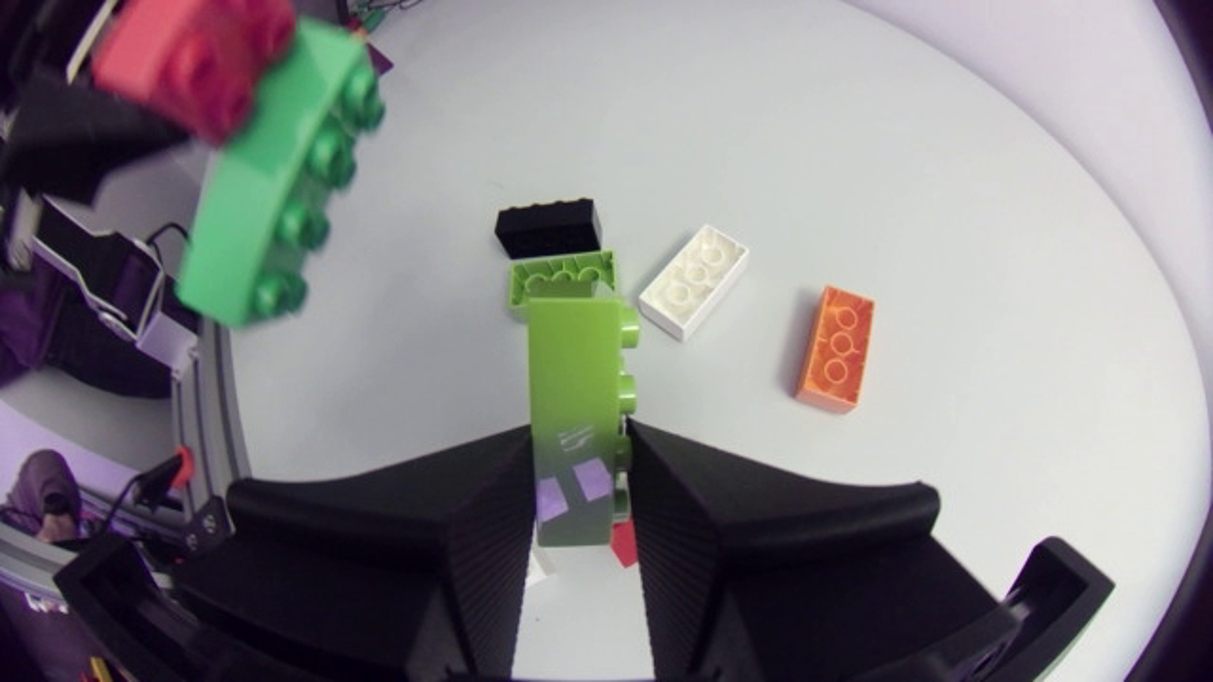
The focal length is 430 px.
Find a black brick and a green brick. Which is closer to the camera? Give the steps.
Black brick: at (552, 226), depth ≈ 25.7 cm
Green brick: at (285, 180), depth ≈ 6.1 cm
Depths: 6.1 < 25.7
Closer to the camera: green brick
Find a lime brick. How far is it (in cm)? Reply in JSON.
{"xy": [575, 370], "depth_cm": 10.5}
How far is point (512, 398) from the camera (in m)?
0.245
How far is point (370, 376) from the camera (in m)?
0.274
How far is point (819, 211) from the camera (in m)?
0.259
